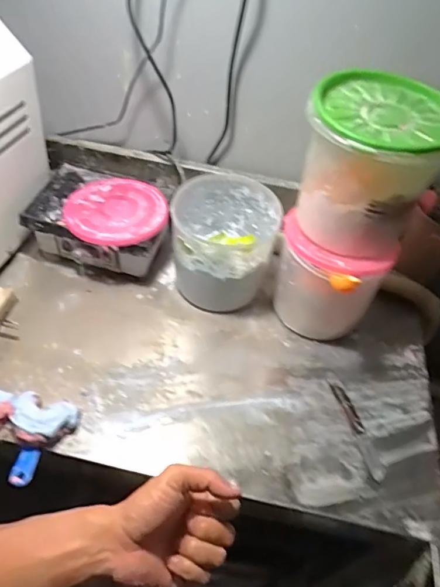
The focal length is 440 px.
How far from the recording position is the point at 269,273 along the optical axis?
0.711m

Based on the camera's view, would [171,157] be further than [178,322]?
Yes

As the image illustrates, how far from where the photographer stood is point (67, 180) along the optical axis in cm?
73.6

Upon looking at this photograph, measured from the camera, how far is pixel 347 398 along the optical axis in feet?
2.008

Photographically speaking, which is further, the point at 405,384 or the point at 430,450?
the point at 405,384

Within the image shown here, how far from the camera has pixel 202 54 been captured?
69.9cm

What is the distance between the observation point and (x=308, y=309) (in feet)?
2.103

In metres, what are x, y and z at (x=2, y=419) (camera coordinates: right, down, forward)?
(-0.267, 0.154, 0.542)

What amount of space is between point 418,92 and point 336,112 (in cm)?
12.3

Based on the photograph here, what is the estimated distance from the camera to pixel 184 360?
643 millimetres

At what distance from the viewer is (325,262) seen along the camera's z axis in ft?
1.882

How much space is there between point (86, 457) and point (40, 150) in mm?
493

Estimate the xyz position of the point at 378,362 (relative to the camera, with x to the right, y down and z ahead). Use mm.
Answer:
(240, 105, 665)

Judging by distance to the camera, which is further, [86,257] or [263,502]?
[86,257]

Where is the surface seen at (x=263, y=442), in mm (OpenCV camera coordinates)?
(56, 193, 572)

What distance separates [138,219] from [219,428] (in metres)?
0.327

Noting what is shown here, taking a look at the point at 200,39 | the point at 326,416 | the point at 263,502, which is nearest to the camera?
the point at 263,502

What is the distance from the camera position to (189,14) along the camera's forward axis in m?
0.611

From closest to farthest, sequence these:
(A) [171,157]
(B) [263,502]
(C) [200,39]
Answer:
1. (B) [263,502]
2. (C) [200,39]
3. (A) [171,157]

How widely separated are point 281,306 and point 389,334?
0.645 ft

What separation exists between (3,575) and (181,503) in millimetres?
143

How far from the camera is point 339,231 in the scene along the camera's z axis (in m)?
0.540

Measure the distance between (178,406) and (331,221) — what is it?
12.30 inches
